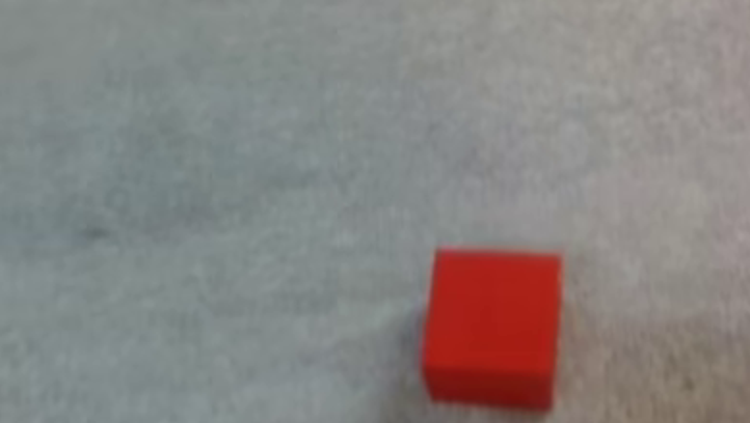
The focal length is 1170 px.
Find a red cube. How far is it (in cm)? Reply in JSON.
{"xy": [492, 327], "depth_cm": 36.1}
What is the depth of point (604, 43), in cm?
42.6
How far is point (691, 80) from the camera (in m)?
0.415
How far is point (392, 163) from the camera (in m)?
0.428
